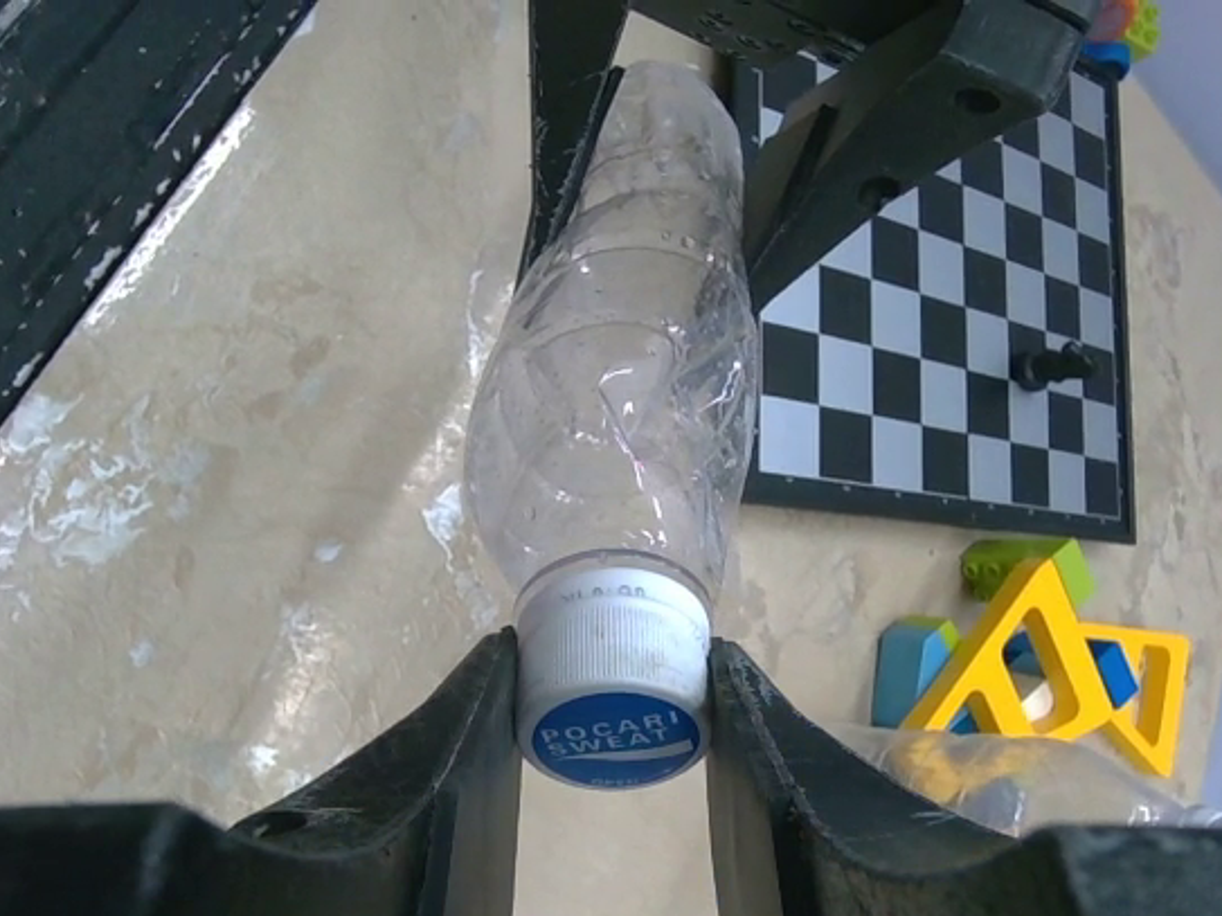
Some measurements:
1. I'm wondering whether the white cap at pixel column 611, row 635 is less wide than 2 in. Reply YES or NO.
YES
